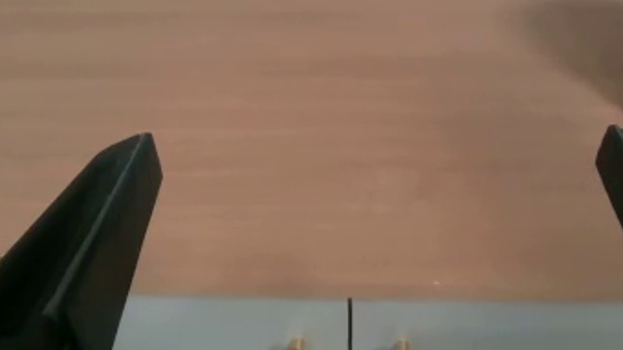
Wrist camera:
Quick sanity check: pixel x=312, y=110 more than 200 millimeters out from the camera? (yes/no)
yes
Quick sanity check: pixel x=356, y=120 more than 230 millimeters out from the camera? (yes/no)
yes
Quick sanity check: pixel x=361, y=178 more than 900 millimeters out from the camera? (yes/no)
no
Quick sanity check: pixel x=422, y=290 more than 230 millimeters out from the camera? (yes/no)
yes
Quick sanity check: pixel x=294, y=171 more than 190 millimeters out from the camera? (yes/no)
yes
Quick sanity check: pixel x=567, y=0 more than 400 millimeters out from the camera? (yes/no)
yes
